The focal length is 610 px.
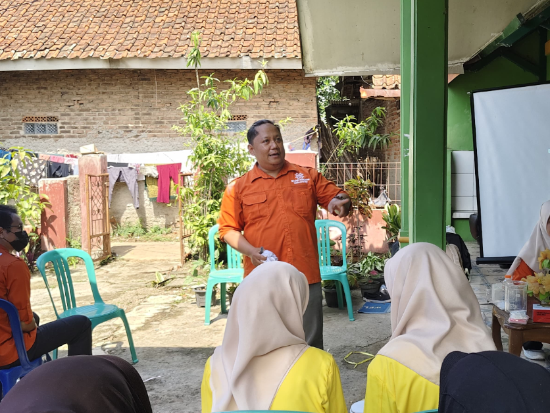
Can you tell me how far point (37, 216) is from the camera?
8.19 metres

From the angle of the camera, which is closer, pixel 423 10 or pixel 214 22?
pixel 423 10

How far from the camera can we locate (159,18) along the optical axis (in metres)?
12.5

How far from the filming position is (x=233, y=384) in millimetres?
1934

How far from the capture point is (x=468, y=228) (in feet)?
29.0

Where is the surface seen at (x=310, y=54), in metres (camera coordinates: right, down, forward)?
(0.43, -1.81, 7.29)

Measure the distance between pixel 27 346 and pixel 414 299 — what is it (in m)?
2.49

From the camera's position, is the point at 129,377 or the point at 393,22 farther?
the point at 393,22

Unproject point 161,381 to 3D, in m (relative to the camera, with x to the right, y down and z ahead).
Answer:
(-0.81, 1.27, 4.49)

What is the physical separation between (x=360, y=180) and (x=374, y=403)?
639cm

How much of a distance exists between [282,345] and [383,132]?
11.1m

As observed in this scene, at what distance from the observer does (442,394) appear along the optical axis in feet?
4.93

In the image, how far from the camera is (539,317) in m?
3.12

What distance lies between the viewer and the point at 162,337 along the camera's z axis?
222 inches

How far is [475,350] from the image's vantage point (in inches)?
82.0

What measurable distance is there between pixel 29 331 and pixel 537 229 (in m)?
3.24

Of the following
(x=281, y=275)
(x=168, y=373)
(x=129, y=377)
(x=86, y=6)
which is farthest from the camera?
(x=86, y=6)

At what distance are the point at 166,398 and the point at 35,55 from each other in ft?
28.0

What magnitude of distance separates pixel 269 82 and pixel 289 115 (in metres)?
0.74

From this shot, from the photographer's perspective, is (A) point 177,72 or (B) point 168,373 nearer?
(B) point 168,373

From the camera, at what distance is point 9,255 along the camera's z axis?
3708 mm

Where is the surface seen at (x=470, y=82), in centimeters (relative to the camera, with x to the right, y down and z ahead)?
(302, -193, 918)

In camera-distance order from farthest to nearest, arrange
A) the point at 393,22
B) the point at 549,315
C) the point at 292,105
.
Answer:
1. the point at 292,105
2. the point at 393,22
3. the point at 549,315
